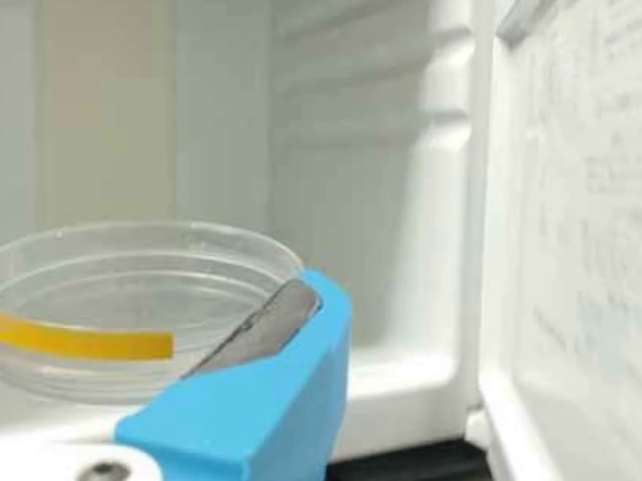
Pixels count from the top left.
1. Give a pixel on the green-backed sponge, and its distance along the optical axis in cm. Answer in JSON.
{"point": null, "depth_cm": null}
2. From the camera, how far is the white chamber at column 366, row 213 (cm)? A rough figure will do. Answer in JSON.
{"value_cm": 45}
